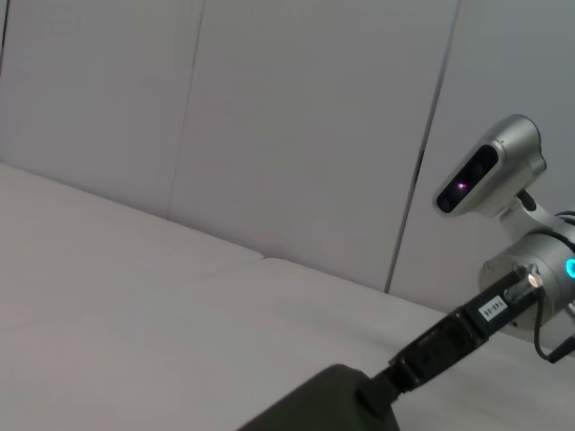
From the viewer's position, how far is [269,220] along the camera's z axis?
92.8cm

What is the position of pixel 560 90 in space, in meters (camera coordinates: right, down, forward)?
(0.318, -0.146, 0.751)

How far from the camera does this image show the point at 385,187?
2.789 ft

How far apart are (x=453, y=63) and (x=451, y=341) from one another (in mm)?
461

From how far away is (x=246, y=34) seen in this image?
90.7 cm

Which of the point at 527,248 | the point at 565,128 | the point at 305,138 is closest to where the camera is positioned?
the point at 527,248

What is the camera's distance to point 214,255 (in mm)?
865

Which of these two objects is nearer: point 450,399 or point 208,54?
point 450,399

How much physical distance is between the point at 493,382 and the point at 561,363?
156 millimetres

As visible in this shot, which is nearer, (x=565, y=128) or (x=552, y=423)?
(x=552, y=423)

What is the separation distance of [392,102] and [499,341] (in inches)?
12.89

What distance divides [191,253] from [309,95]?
268 millimetres

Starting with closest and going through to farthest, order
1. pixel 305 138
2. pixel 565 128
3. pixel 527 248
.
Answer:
pixel 527 248
pixel 565 128
pixel 305 138

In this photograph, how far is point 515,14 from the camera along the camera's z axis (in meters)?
0.760

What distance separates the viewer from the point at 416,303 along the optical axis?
2.788 ft

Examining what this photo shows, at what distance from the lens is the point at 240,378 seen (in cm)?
52.2

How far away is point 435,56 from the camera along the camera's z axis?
80.3 cm

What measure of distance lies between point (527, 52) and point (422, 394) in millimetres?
432

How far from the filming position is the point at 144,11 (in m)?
0.971

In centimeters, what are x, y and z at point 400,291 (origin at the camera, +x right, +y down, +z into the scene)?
(15.2, 10.2, 85.9)

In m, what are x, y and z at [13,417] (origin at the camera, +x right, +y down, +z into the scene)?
(-0.170, 0.126, 0.400)

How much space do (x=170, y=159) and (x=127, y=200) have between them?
0.107m

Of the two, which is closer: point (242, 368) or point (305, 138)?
point (242, 368)
